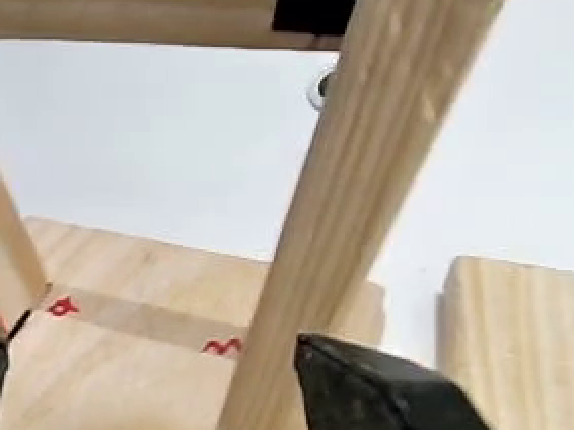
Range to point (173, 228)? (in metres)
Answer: 0.262
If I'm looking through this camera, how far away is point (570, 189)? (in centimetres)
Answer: 27.8
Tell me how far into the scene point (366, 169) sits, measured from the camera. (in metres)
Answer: 0.130
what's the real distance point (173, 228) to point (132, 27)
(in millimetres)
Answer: 139
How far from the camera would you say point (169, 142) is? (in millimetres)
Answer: 312
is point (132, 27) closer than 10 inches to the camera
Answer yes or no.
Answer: yes
